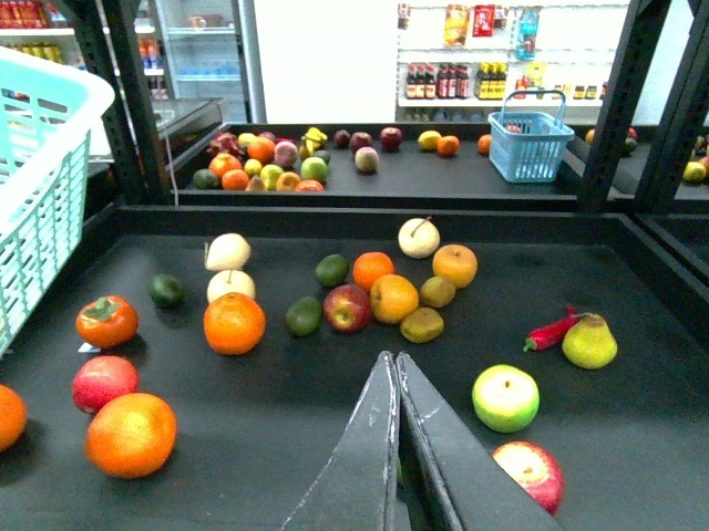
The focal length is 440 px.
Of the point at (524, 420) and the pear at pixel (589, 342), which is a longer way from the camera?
the pear at pixel (589, 342)

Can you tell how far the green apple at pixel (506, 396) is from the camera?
56.0 cm or so.

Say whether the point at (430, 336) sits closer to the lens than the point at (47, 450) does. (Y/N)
N

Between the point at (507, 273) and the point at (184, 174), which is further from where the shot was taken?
The more distant is the point at (184, 174).

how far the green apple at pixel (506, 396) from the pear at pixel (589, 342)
Looks like 19.4 cm.

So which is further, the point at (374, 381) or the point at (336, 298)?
The point at (336, 298) is more distant.

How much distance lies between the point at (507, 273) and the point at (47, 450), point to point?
I get 83.1 cm.

